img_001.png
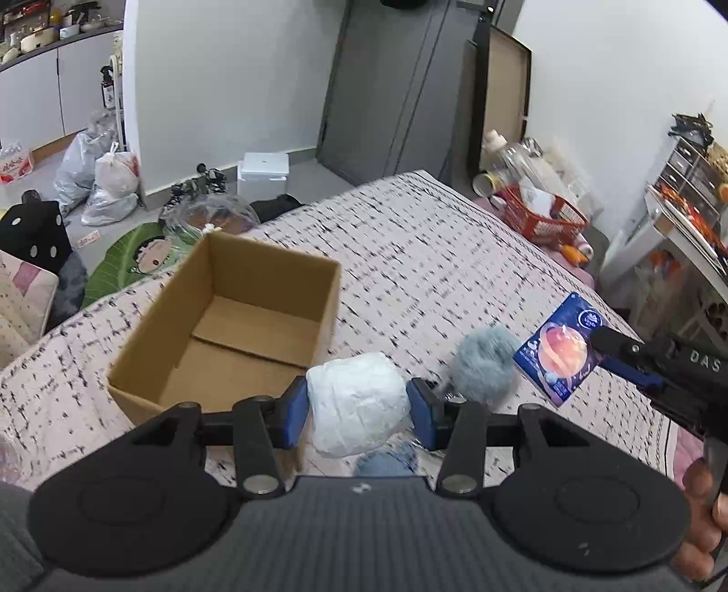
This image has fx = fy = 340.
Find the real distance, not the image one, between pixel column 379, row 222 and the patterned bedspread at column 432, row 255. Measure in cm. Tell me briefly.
My estimate is 10.3 cm.

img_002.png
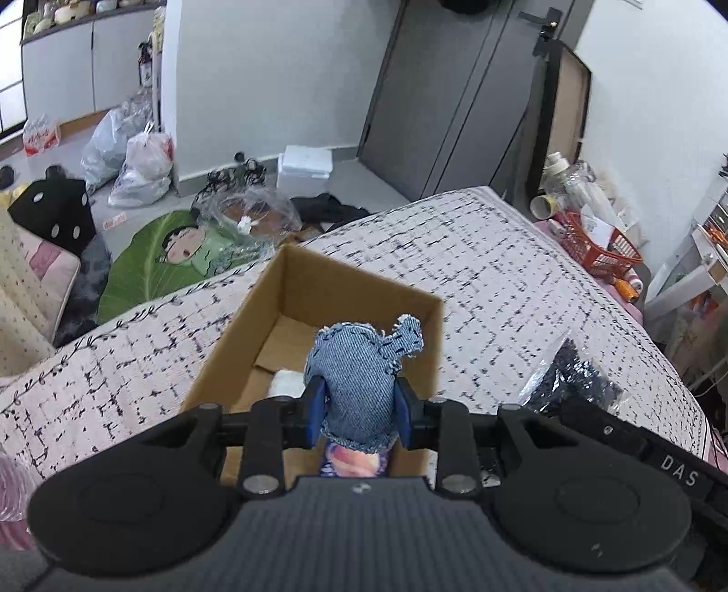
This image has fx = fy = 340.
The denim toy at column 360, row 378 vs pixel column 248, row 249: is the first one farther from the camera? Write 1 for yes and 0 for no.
0

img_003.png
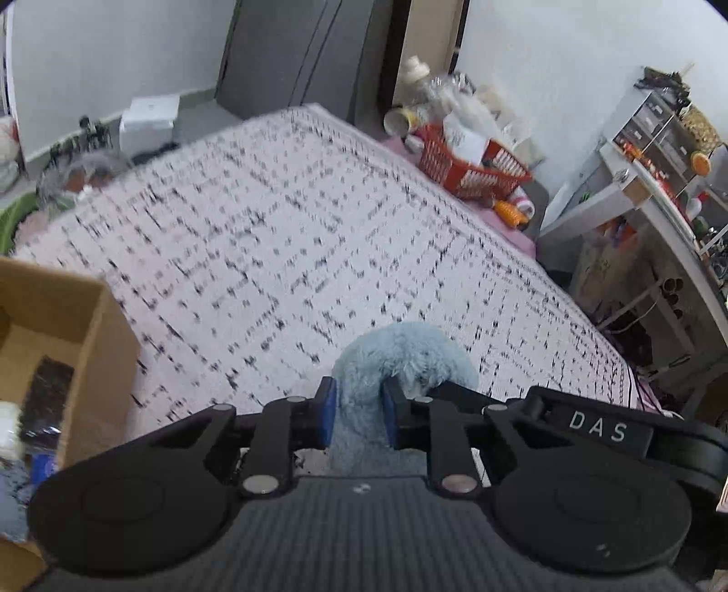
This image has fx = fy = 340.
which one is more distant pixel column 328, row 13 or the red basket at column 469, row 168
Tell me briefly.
Pixel column 328, row 13 is the more distant one.

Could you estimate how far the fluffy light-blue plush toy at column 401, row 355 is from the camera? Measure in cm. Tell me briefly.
15.0 cm.

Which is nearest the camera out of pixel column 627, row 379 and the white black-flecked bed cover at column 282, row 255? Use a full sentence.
The white black-flecked bed cover at column 282, row 255 is in front.

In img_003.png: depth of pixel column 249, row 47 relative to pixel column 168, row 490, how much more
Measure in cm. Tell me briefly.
Estimated 95.3 cm.

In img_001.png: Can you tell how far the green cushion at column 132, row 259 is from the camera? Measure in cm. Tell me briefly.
It's roughly 94.0 cm from the lens.

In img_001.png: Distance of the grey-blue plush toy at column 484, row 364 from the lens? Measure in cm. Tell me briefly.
31.8 cm from the camera.

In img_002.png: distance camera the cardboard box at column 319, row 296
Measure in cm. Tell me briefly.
Approximately 31.7 cm.

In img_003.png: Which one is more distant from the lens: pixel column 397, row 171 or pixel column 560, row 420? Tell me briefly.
Pixel column 397, row 171 is further away.

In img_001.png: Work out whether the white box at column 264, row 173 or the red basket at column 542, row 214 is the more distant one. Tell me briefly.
The white box, by depth.

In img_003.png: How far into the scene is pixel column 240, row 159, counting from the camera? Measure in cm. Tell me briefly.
I'd estimate 36.5 cm.

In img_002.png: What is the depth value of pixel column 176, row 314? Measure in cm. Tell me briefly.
I'd estimate 31.0 cm.

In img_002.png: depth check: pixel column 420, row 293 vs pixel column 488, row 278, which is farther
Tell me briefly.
Pixel column 488, row 278 is the more distant one.

